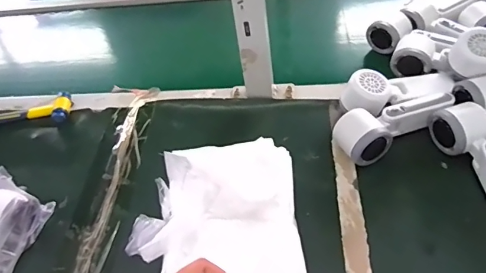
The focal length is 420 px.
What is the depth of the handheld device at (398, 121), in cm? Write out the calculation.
Edge pixels: (351, 161), (449, 93)
Actual size ≈ 15.7 cm
Size in pixels = √((449 − 351)² + (161 − 93)²) = 119 px
Depth = focal length × actual size ÷ size in pixels = 420 × 15.7 ÷ 119 = 55.4 cm
